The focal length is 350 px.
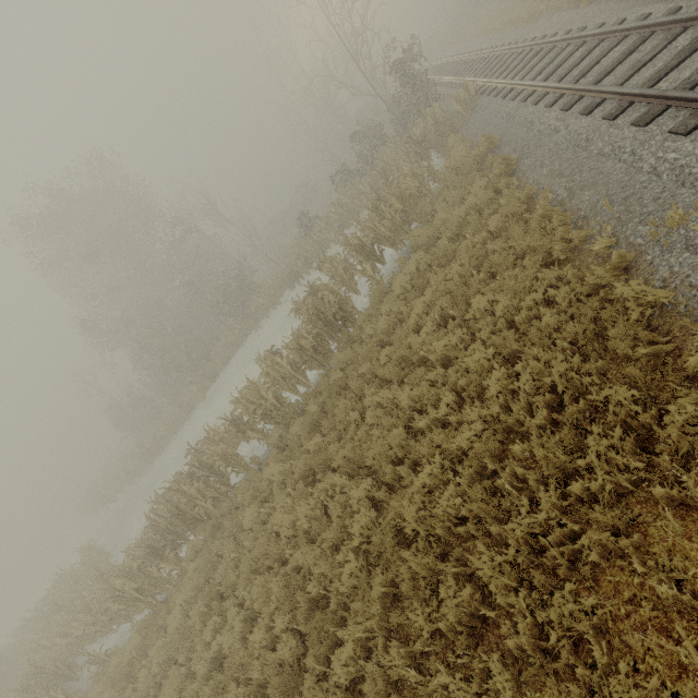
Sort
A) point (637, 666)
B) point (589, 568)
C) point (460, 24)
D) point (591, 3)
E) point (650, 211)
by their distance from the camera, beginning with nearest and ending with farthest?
point (637, 666), point (589, 568), point (650, 211), point (591, 3), point (460, 24)

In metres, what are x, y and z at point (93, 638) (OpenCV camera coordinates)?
(-10.23, 11.58, 13.95)

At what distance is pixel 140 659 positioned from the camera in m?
10.2

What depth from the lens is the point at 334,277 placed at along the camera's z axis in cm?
1536

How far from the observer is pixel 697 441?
366 centimetres

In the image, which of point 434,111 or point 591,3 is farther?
point 434,111

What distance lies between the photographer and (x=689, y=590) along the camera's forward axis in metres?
3.20

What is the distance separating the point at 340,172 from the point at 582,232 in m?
24.8

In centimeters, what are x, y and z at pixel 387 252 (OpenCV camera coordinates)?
(167, -417, 1507)

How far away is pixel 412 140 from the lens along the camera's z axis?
17109mm

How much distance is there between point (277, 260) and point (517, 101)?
24430mm

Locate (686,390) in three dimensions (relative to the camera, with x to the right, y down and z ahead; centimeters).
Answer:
(370, 46, 383)

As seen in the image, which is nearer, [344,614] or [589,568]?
[589,568]

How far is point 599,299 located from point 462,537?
4.22 meters

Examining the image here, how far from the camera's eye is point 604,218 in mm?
5961

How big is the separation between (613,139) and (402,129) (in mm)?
21600

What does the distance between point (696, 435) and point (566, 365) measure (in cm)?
149

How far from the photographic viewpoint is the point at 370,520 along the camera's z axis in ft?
21.5

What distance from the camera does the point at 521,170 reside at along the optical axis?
9.20 metres

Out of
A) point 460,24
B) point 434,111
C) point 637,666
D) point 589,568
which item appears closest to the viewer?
point 637,666

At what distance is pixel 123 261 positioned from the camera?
26906mm

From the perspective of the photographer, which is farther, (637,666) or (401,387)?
(401,387)

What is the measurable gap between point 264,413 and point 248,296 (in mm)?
18935
